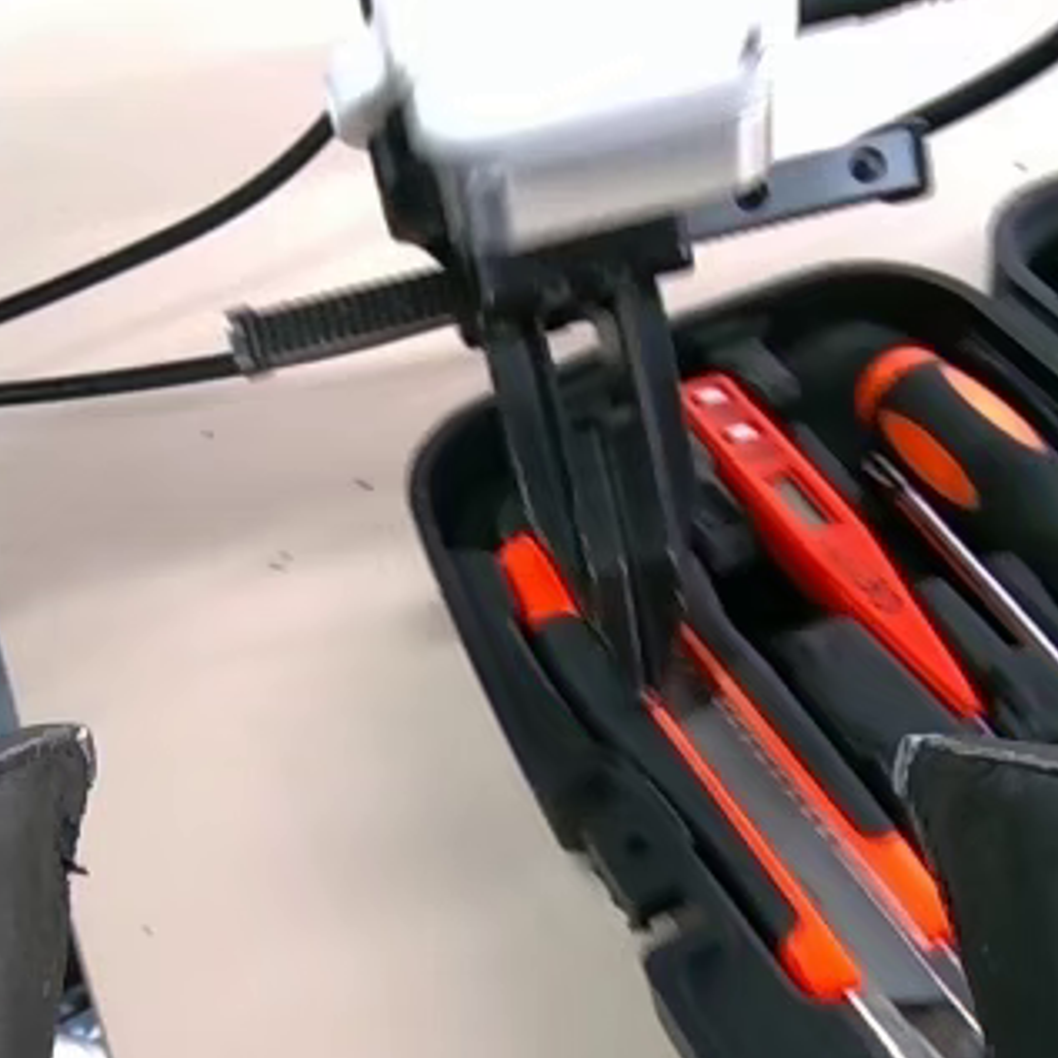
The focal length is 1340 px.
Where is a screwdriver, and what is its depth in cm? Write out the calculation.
Location: (822, 545)
Endpoints: (799, 583), (864, 525)
Apparent span = √((864 − 799)² + (583 − 525)²) = 87 px
Physical span ≈ 1.8 cm
Depth = focal length × physical span ÷ apparent span = 1340 × 1.8 ÷ 87 = 27.7 cm
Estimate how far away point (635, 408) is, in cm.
22.5
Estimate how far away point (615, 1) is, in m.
0.16
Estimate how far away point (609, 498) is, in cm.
23.1
